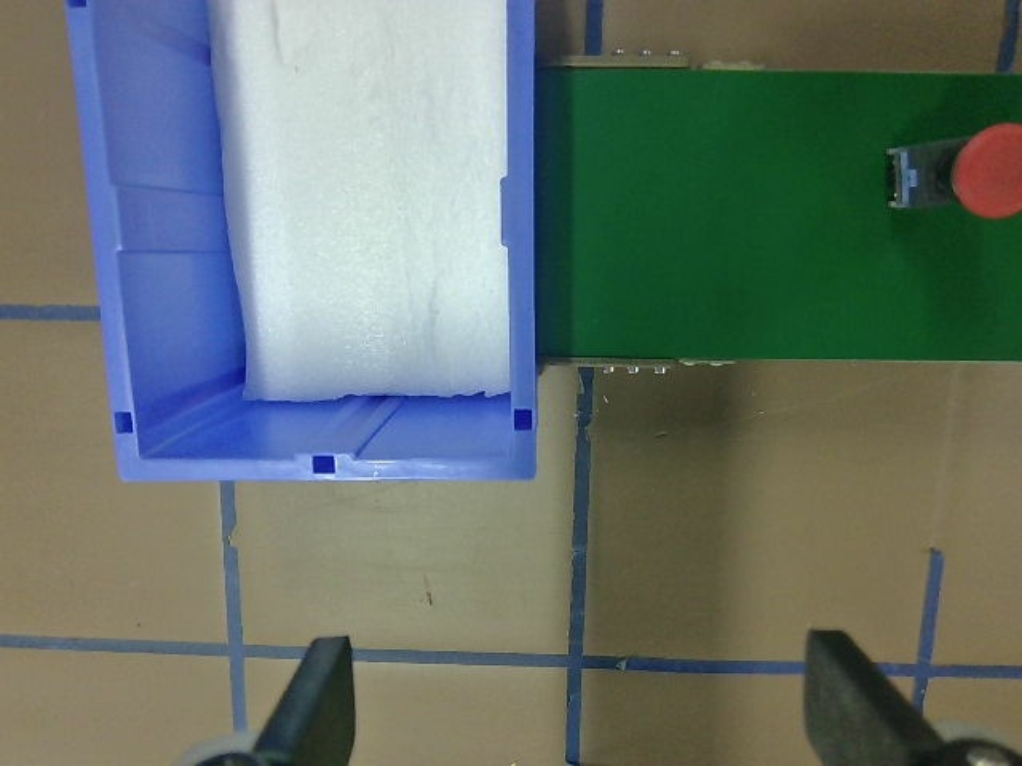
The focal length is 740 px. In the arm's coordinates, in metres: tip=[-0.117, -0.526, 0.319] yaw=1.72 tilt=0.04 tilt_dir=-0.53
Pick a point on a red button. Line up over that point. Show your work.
Red button: pixel (978, 174)
Where the gripper would land: (551, 400)
Offset right in the image ≈ 0.180 m
Offset up in the image ≈ 0.120 m
Image right, in the arm's axes = (cos(yaw), sin(yaw)) = (cos(1.72), sin(1.72)) = (-0.149, 0.989)
Image up, in the arm's axes = (-sin(yaw), cos(yaw)) = (-0.989, -0.149)
Move = offset right · image right + offset up · image up = 0.180 · (-0.149, 0.989) + 0.120 · (-0.989, -0.149) = (-0.145, 0.160) m
Goal = tip + move = (-0.117, -0.526) + (-0.145, 0.160) = (-0.262, -0.366) m
Distance to move = √((-0.145)² + 0.160²) = 0.216 m
Lined up to begin with (within 0.02 m)? 0.216 ≥ 0.02, so no
